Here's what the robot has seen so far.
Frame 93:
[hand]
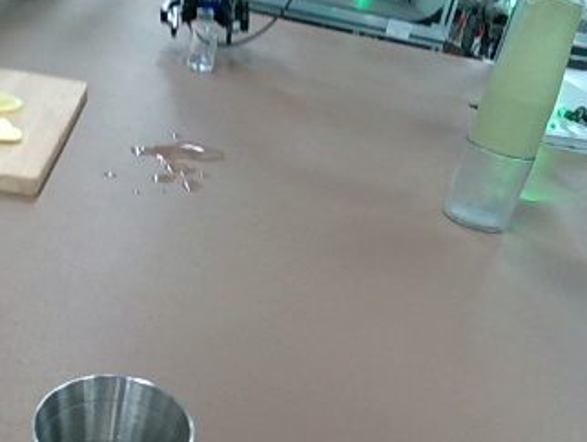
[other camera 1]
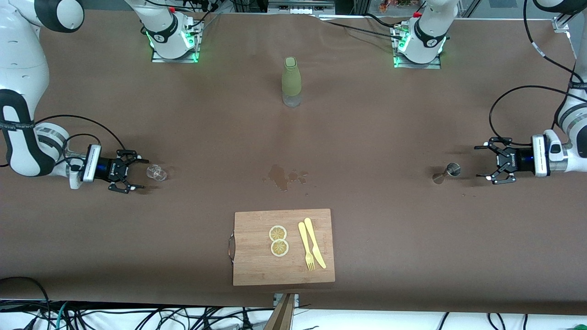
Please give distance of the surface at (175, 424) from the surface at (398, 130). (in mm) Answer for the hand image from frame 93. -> Somewhere around 892mm.
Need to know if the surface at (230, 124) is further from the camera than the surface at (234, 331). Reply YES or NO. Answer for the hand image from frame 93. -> YES
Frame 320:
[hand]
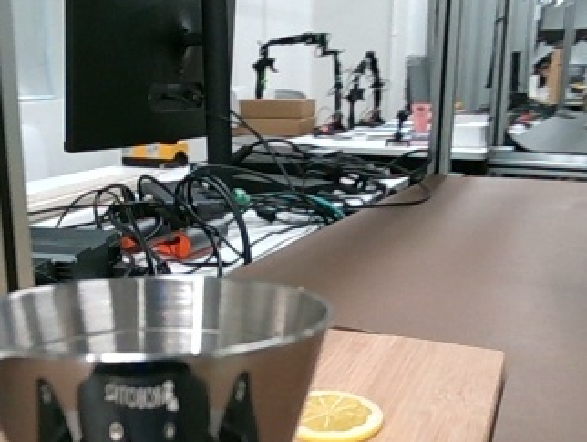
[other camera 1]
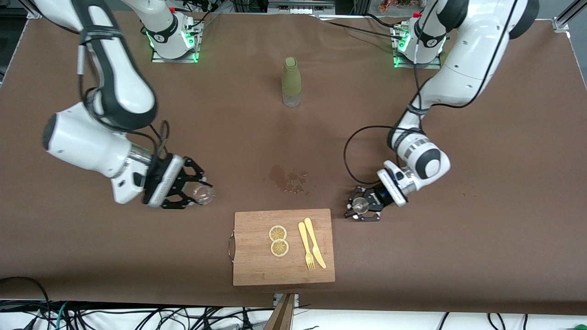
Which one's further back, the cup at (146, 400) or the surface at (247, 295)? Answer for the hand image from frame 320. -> The surface at (247, 295) is deeper.
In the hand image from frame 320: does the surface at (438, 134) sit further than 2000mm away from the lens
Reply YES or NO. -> NO
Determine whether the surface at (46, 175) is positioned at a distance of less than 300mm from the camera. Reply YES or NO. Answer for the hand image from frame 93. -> NO
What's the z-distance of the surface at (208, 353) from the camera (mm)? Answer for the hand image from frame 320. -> Around 81mm.
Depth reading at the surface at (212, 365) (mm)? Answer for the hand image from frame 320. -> The camera is 81mm from the surface at (212, 365).
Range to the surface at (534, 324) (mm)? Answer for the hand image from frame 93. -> Roughly 587mm from the viewpoint.
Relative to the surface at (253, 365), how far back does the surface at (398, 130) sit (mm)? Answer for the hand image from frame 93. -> Estimated 621mm.
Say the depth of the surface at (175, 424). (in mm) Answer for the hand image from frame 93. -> Roughly 211mm from the viewpoint.
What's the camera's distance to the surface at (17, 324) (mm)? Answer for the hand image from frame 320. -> Estimated at 115mm.
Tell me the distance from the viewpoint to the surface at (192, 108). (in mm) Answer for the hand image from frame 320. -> 1205mm from the camera.
